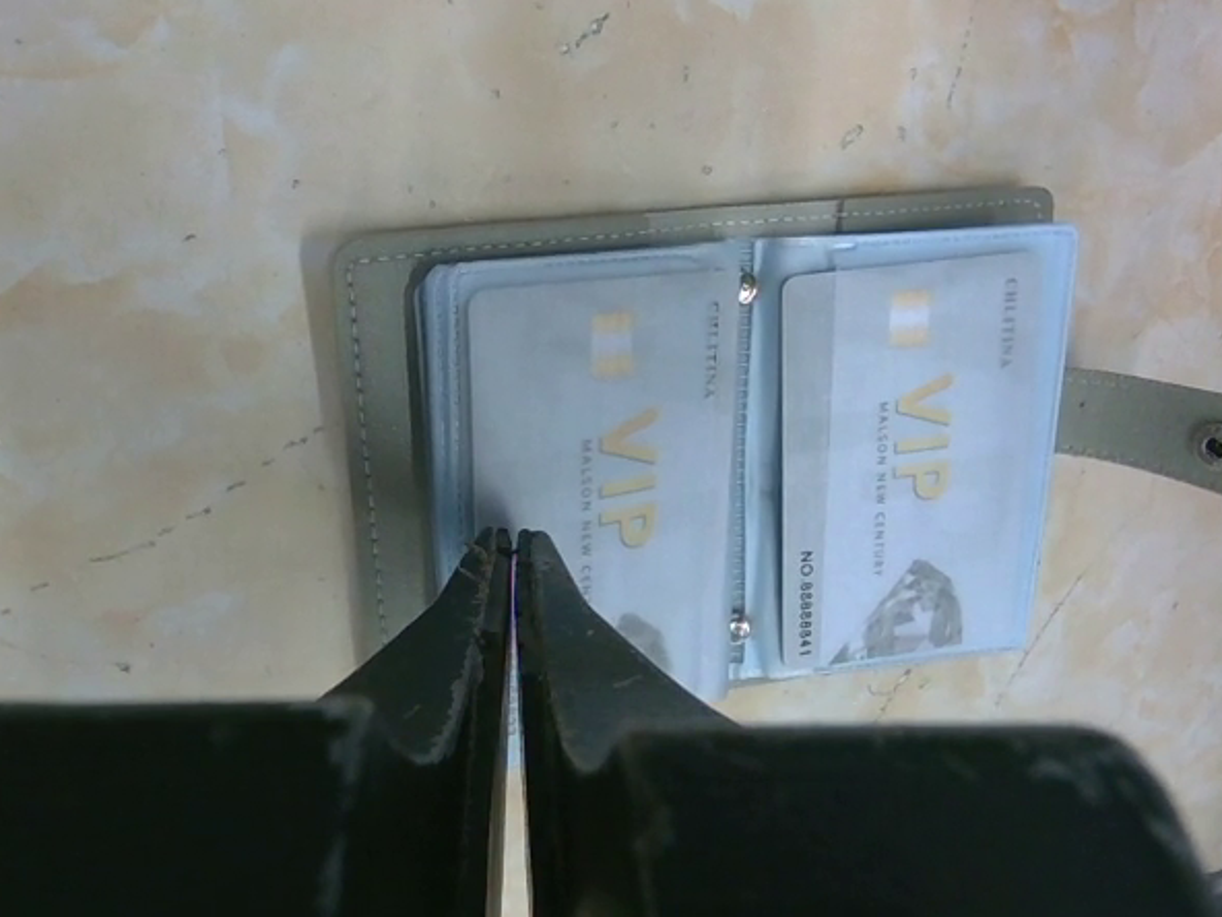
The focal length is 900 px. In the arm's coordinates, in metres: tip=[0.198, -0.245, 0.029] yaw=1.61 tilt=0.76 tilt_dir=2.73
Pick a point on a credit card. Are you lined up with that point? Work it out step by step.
Credit card: pixel (919, 391)
Spot straight below the gripper: (472, 523)
Gap right in the picture ≈ 0.089 m
Gap up in the picture ≈ 0.023 m
Picture right, in the arm's axes = (cos(yaw), sin(yaw)) = (cos(1.61), sin(1.61)) = (-0.039, 0.999)
Picture up, in the arm's axes = (-sin(yaw), cos(yaw)) = (-0.999, -0.039)
Move = gap right × picture right + gap up × picture up = 0.089 × (-0.039, 0.999) + 0.023 × (-0.999, -0.039) = (-0.026, 0.088) m
New position = tip + move = (0.198, -0.245) + (-0.026, 0.088) = (0.172, -0.157) m
Length of the move = √((-0.026)² + 0.088²) = 0.092 m
Lined up (within 0.02 m)? 0.092 ≥ 0.02, so no
